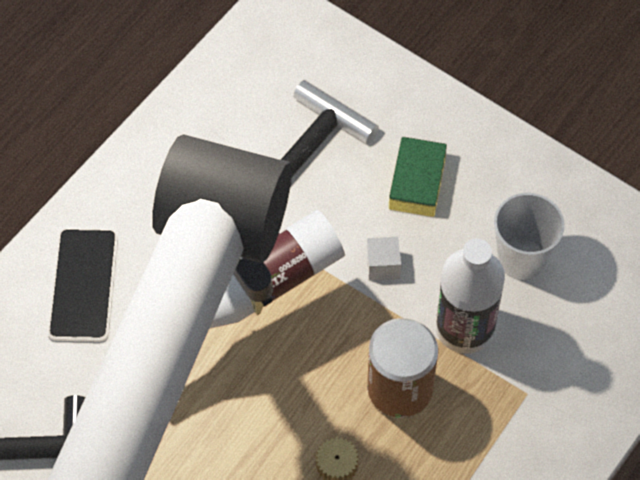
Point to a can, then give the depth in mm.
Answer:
(402, 367), 1811 mm

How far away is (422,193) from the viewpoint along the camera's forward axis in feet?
6.563

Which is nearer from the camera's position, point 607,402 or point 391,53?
point 607,402

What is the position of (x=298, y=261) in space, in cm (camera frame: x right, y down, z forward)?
(-2.3, 2.3, 184.1)

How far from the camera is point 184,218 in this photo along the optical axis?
1543 mm

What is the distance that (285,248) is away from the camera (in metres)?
1.841

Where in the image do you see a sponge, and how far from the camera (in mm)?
(417,176), 2011 mm

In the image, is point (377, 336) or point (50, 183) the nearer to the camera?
point (377, 336)

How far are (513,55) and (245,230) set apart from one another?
1.540 meters

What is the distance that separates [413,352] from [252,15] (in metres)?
0.560

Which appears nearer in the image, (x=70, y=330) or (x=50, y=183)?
(x=70, y=330)

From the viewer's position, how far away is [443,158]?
202.3 centimetres

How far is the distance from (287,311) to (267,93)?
0.982ft

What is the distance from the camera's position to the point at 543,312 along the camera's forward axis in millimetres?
1963

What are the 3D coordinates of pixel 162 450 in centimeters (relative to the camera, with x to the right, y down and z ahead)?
(-17.4, 23.2, 188.6)

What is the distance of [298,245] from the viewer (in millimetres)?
1842

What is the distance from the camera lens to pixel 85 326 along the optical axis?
76.72 inches

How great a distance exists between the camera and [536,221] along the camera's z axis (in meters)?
1.971

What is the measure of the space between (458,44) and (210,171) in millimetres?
1524
